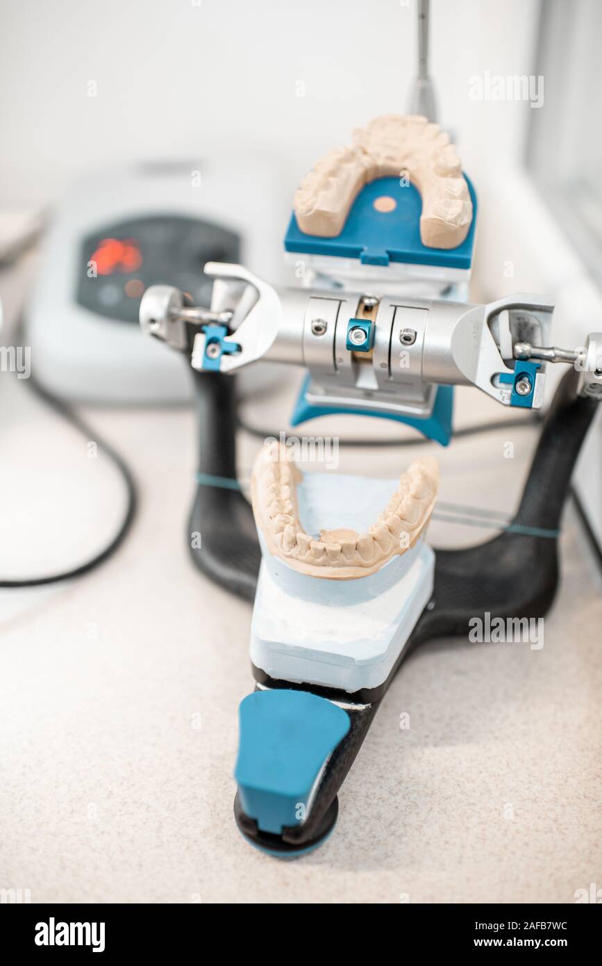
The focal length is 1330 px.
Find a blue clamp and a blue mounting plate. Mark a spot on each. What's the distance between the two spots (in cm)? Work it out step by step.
Blue clamp: at (285, 753), depth ≈ 44.8 cm
Blue mounting plate: at (385, 231), depth ≈ 50.6 cm
Difference across the image ≈ 19.0 cm
Depth difference = 50.6 - 44.8 = 5.8 cm
Distance = sqrt(difference across the image^2 + depth difference^2) = sqrt(19.0^2 + 5.8^2) = 19.9 cm
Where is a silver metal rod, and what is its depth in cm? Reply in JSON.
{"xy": [545, 353], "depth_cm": 48.1}
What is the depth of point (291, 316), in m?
0.49
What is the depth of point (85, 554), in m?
0.60
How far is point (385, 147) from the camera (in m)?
0.52
